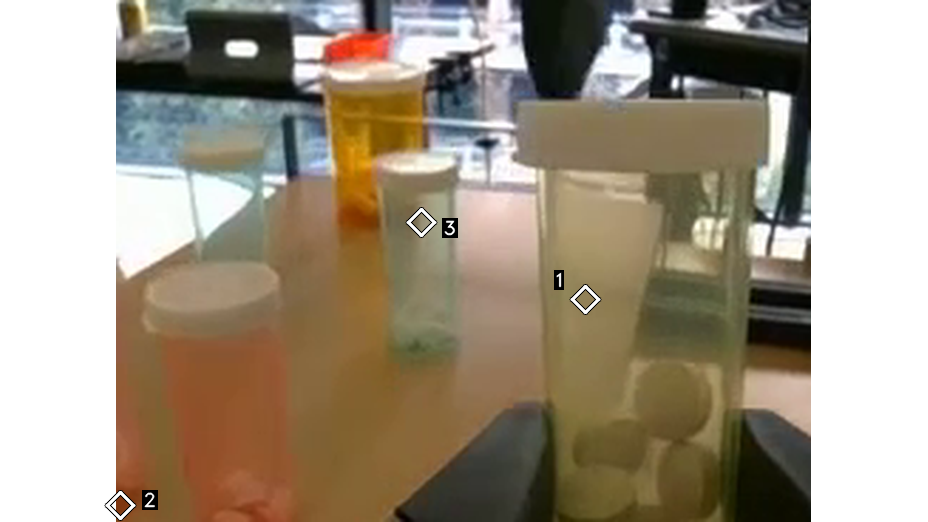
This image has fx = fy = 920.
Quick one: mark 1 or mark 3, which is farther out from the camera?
mark 3
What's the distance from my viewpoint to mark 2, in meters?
about 0.228 m
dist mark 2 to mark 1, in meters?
about 0.172 m
